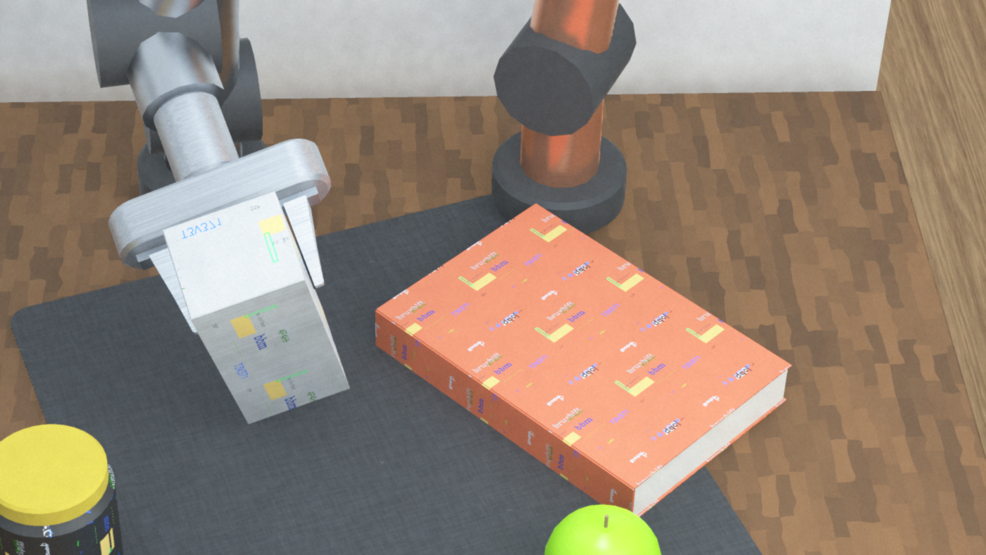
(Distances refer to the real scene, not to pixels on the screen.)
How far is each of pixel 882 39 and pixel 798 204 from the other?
0.222 meters

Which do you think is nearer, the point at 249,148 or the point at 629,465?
the point at 629,465

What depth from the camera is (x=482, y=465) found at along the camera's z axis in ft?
5.415

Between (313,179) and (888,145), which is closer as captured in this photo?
(313,179)

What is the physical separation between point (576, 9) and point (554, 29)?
0.087ft

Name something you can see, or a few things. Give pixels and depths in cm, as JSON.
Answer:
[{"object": "book", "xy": [582, 359], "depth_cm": 168.1}]

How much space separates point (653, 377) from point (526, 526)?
14.6 centimetres

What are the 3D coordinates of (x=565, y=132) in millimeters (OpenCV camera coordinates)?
(54, -108, 1764)

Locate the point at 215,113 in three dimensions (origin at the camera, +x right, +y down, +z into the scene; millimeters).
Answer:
(-188, -111, 1613)

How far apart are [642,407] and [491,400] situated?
105mm

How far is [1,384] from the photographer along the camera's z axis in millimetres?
1701

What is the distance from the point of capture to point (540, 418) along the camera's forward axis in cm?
163.7

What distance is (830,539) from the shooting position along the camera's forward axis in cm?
161.2

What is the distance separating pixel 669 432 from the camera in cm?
163.0

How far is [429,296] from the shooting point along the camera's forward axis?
1.727m

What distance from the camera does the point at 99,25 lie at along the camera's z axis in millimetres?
1613

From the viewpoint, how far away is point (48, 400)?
1687mm

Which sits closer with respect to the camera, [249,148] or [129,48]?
[129,48]
